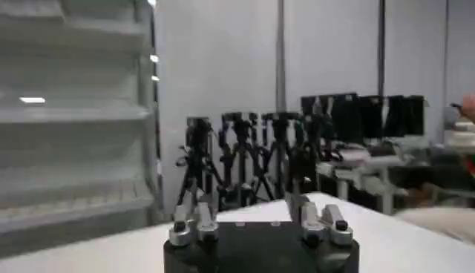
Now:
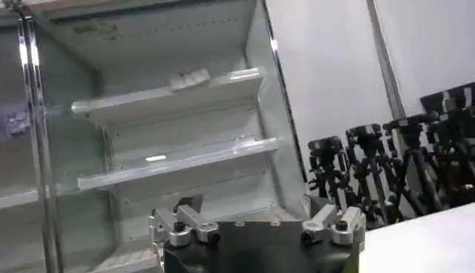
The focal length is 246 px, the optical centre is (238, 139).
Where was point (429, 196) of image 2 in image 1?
[279, 184]
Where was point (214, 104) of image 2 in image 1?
[82, 51]
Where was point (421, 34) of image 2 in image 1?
[315, 40]
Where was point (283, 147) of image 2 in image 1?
[149, 119]
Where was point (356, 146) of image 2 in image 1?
[230, 130]
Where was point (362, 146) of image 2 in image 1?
[236, 131]
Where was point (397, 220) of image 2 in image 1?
[248, 201]
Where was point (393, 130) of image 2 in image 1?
[269, 121]
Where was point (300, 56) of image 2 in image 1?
[202, 25]
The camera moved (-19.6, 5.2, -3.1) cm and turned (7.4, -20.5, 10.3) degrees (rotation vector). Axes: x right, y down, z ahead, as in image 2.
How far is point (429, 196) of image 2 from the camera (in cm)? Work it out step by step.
In image 1: (279, 184)
Lens distortion: small
Corrected for the turn = (279, 184) rotated by (-7.4, 20.5, -10.3) degrees = (395, 209)
Disparity in x = 395 − 429 = -34 px
Pixels from centre = 395 − 238 = 157 px
Depth = (focal length × move right − pixels from centre × move ahead) / disparity = (246 × (-19.6) − 157 × (-3.1)) / (-34) = (-4821.6 − (-486.7)) / (-34) = -4334.9 / (-34) = 127.5 cm
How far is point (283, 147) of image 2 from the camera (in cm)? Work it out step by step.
In image 1: (149, 119)
Lens distortion: small
Corrected for the turn = (149, 119) rotated by (-7.4, 20.5, -10.3) degrees = (241, 159)
Disparity in x = 241 − 283 = -42 px
Pixels from centre = 241 − 238 = 3 px
Depth = (focal length × move right − pixels from centre × move ahead) / disparity = (246 × (-19.6) − 3 × (-3.1)) / (-42) = (-4821.6 − (-9.3)) / (-42) = -4812.3 / (-42) = 114.6 cm
